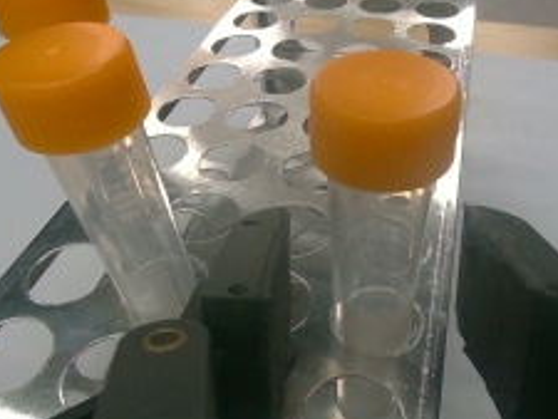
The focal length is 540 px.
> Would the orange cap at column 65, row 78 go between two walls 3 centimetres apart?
Yes.
